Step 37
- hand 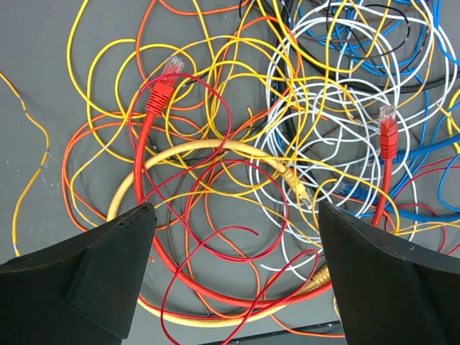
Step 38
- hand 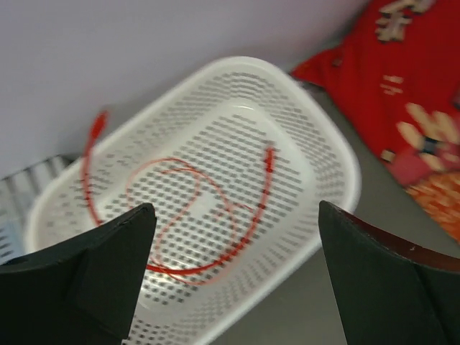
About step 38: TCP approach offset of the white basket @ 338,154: 15 cm
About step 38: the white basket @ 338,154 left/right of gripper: right
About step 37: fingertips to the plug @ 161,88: 11 cm
